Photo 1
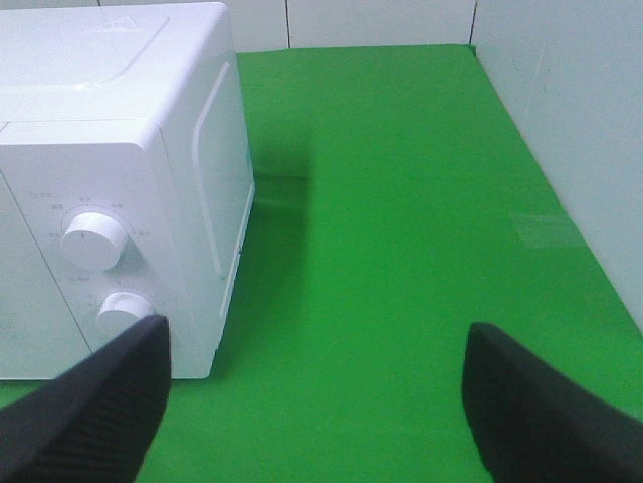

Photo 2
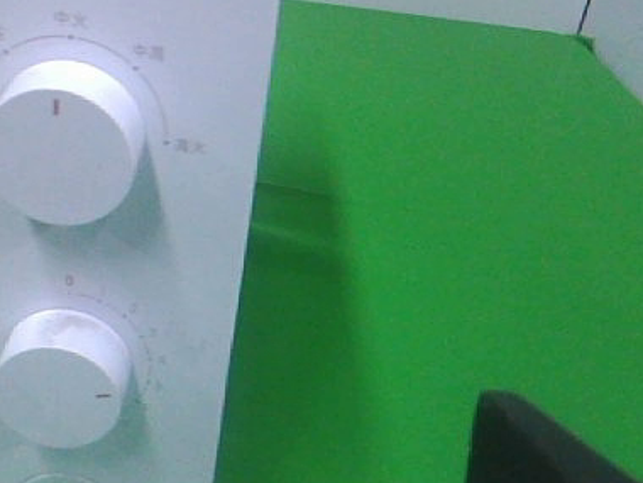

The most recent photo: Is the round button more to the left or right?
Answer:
Left.
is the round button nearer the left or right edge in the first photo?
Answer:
Left.
